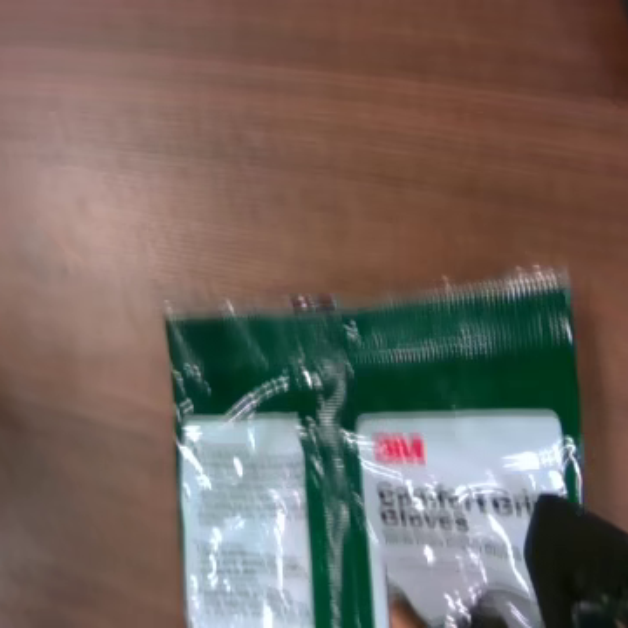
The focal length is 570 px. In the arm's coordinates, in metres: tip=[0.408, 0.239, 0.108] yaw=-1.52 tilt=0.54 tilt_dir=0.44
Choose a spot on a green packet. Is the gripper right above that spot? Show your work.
Green packet: at (377, 419)
Going straight down, the gripper lands at: (321, 434)
Error right in the picture ≈ 0.018 m
Error up in the picture ≈ 0.006 m
Picture right, in the arm's axes = (cos(yaw), sin(yaw)) = (cos(-1.52), sin(-1.52)) = (0.051, -0.999)
Picture up, in the arm's axes = (-sin(yaw), cos(yaw)) = (0.999, 0.051)
Move = error right × picture right + error up × picture up = 0.018 × (0.051, -0.999) + 0.006 × (0.999, 0.051) = (0.007, -0.018) m
Goal = tip + move = (0.408, 0.239) + (0.007, -0.018) = (0.415, 0.221) m
Length of the move = √(0.007² + (-0.018)²) = 0.019 m
Lined up (within 0.02 m)? 0.019 < 0.02, so yes
